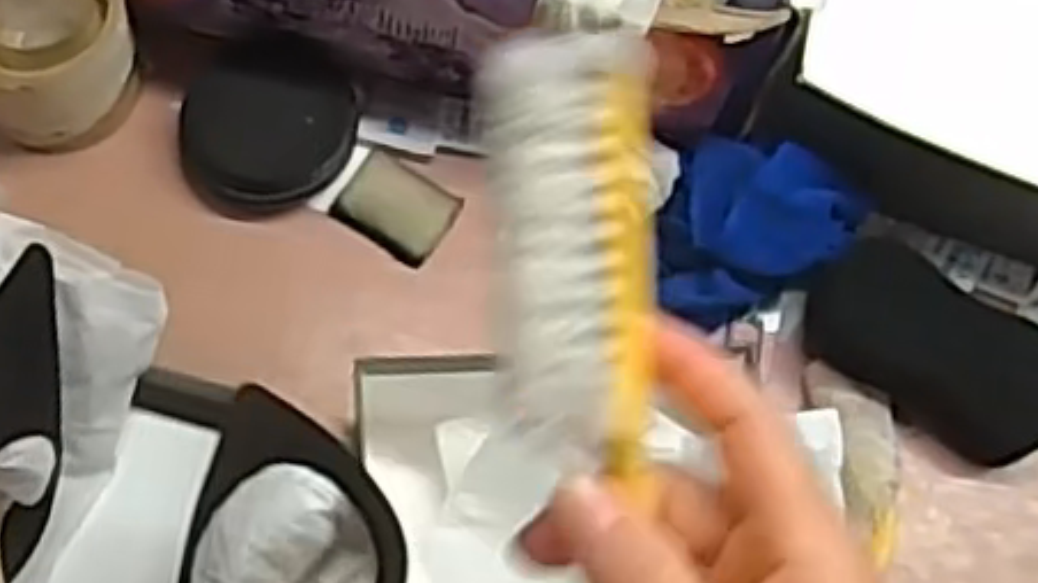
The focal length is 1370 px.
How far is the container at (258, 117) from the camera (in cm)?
73.7
